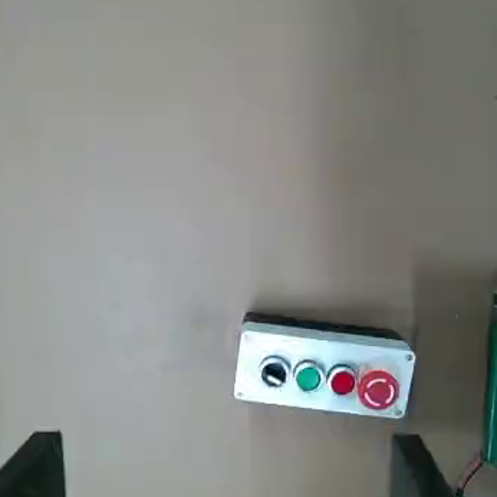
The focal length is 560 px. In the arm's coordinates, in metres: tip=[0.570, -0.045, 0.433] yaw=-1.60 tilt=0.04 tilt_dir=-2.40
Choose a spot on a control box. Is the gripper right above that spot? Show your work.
Control box: pixel (333, 368)
Where the gripper would land: (249, 247)
Gap right in the picture: about 0.081 m
Gap up in the picture: about -0.110 m
Picture right, in the arm's axes = (cos(yaw), sin(yaw)) = (cos(-1.60), sin(-1.60)) = (-0.029, -1.000)
Picture up, in the arm's axes = (-sin(yaw), cos(yaw)) = (1.000, -0.029)
Move = gap right * picture right + gap up * picture up = 0.081 * (-0.029, -1.000) + (-0.110) * (1.000, -0.029) = (-0.112, -0.078) m
Target = tip + move = (0.570, -0.045) + (-0.112, -0.078) = (0.458, -0.123) m
Length of the move = sqrt((-0.112)^2 + (-0.078)^2) = 0.136 m
Lined up (within 0.02 m)? 0.136 >= 0.02, so no
